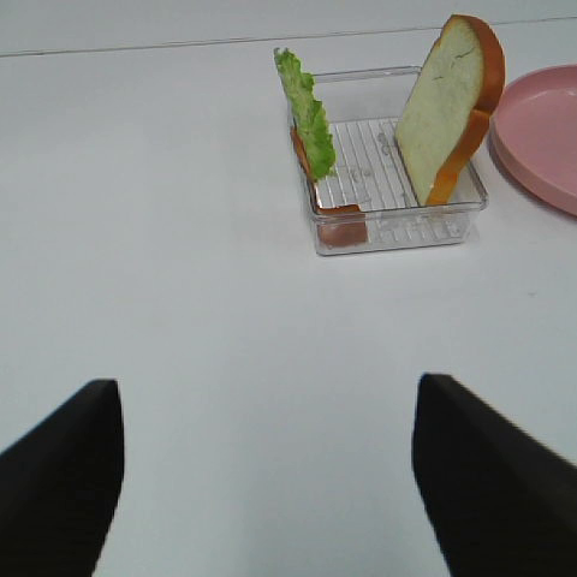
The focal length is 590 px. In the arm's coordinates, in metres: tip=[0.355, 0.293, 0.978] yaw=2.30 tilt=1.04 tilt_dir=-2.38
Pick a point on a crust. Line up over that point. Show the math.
Crust: pixel (493, 78)
Spot straight below the gripper: below the picture
Offset right in the picture: about 0.155 m
Offset up in the picture: about 0.310 m
Picture right, in the arm's axes = (cos(yaw), sin(yaw)) = (cos(2.30), sin(2.30)) = (-0.666, 0.746)
Picture up, in the arm's axes = (-sin(yaw), cos(yaw)) = (-0.746, -0.666)
Move = offset right * picture right + offset up * picture up = 0.155 * (-0.666, 0.746) + 0.310 * (-0.746, -0.666) = (-0.334, -0.091) m
Target = tip + move = (0.355, 0.293) + (-0.334, -0.091) = (0.021, 0.202) m
Length of the move = sqrt((-0.334)^2 + (-0.091)^2) = 0.346 m
Already lined up (within 0.02 m)? 0.346 >= 0.02, so no
